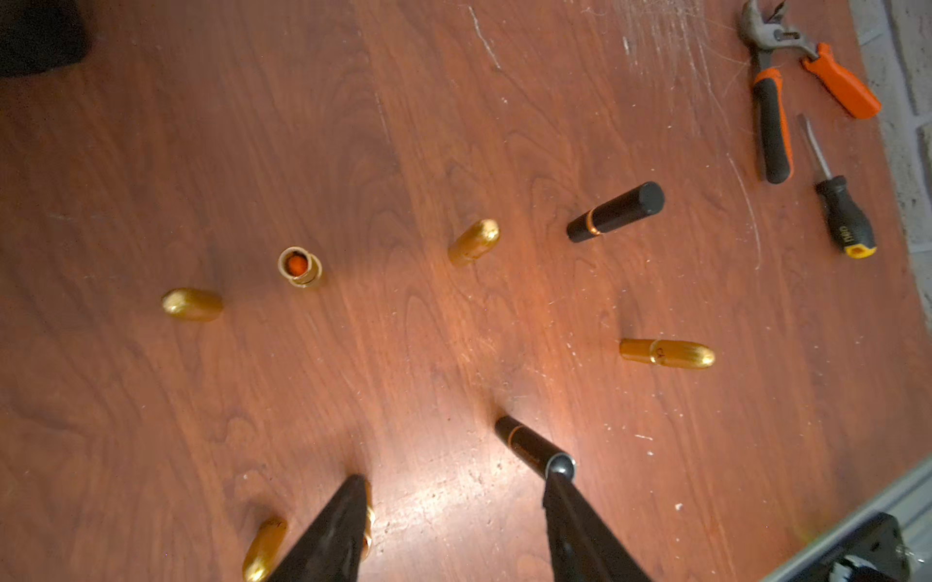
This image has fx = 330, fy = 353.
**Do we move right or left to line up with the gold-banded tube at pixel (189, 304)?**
Left, that's it.

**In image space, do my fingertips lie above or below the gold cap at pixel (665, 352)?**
The fingertips appear below the gold cap at pixel (665, 352) in the picture.

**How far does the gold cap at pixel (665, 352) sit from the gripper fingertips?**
The gap is 22cm.

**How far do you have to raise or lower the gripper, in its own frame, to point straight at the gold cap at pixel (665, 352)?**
The gripper should go 6cm down.

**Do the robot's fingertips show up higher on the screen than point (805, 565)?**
Yes.

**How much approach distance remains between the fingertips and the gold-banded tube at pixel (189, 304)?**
10cm or so.

